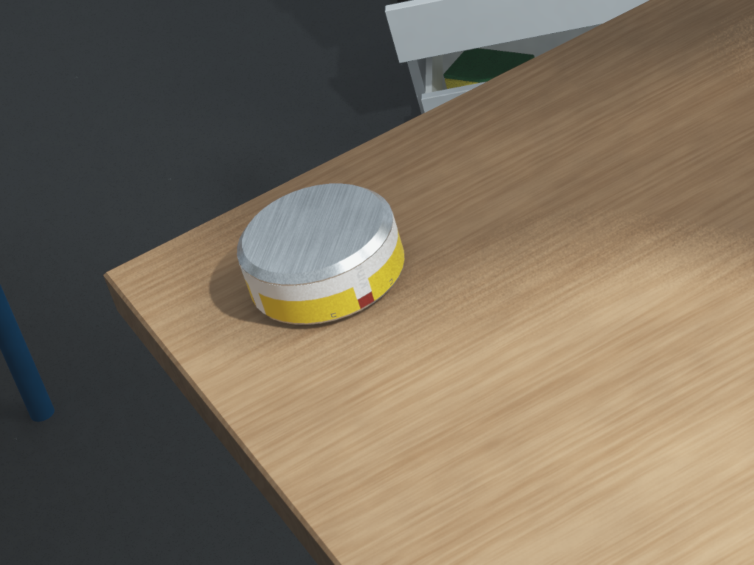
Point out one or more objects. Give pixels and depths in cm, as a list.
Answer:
- can (321, 254): 118.2 cm

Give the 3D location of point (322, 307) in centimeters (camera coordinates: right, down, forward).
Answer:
(-2.8, 1.3, 118.2)

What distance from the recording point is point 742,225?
117.3 centimetres

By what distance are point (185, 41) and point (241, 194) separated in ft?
1.362

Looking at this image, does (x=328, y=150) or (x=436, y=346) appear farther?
(x=328, y=150)

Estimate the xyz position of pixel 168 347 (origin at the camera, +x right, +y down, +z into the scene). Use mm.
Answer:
(-110, 34, 1210)

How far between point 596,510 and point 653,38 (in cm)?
39.1

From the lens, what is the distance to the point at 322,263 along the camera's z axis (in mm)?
1175

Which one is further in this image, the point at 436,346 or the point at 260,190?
the point at 260,190

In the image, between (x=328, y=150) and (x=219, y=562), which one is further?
(x=328, y=150)

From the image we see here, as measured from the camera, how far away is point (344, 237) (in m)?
1.188

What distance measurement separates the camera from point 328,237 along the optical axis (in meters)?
1.193

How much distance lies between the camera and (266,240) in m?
1.204

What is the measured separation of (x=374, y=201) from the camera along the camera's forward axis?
1.208m

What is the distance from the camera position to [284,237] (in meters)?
1.202

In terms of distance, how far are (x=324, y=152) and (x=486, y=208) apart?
1.616m

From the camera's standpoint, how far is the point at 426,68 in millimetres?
2806

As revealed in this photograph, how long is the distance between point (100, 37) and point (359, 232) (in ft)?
6.856
